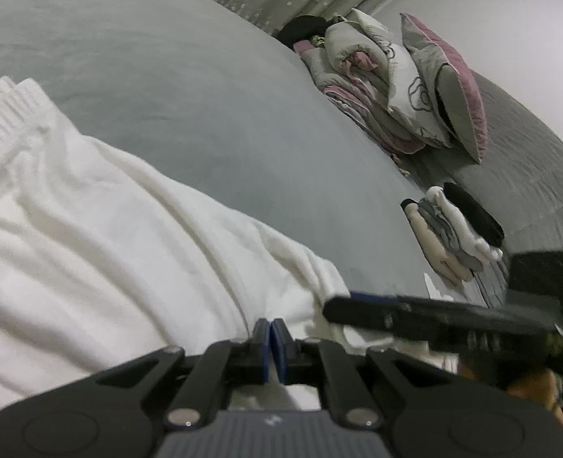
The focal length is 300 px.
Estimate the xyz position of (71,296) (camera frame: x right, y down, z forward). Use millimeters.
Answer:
(-77, 23, 88)

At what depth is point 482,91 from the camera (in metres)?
1.063

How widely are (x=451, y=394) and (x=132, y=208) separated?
0.477ft

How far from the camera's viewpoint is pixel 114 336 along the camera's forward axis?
9.3 centimetres

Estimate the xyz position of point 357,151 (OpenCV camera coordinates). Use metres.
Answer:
(0.174, -0.178, 0.657)

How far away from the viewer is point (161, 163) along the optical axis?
180 millimetres

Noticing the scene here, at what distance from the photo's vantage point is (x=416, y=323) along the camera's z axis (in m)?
0.155

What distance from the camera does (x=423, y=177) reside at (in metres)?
1.082

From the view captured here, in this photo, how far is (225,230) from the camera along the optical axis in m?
0.173

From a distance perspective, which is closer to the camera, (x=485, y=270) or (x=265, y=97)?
(x=265, y=97)

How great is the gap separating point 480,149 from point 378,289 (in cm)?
97.2

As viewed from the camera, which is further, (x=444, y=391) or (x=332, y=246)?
(x=332, y=246)

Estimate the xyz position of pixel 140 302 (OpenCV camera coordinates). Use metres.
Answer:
(-0.056, 0.028, 0.107)

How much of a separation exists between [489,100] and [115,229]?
1.484 metres

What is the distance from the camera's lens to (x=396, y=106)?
2.905 ft

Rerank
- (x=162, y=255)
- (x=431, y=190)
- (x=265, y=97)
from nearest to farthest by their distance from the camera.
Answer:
(x=162, y=255) → (x=265, y=97) → (x=431, y=190)

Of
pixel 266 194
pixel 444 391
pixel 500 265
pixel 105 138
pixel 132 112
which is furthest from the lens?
pixel 500 265

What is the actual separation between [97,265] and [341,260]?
8.33 inches

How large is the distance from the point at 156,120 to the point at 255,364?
0.191 m

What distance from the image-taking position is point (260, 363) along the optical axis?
9.1 cm

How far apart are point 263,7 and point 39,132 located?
2.439 meters

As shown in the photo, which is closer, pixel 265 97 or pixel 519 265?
pixel 519 265

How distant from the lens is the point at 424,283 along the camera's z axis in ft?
1.432
